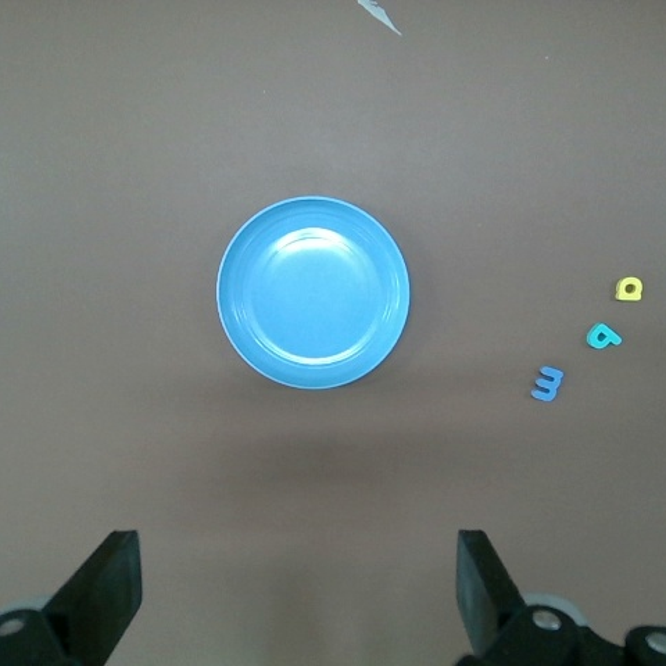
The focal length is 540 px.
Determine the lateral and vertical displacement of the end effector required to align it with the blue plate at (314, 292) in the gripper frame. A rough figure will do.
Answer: left 1 cm; up 8 cm
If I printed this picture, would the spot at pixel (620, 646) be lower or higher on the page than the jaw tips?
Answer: lower
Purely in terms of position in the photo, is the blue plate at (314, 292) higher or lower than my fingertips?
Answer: higher
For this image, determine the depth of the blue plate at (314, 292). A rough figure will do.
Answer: 57 cm
